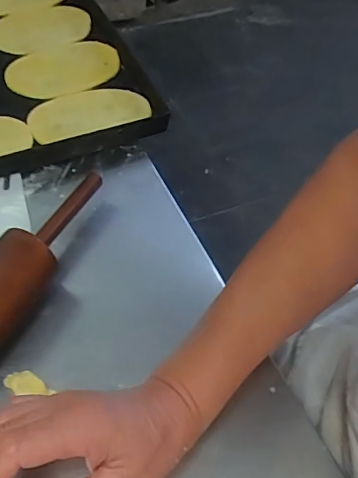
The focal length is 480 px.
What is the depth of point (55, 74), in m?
0.604
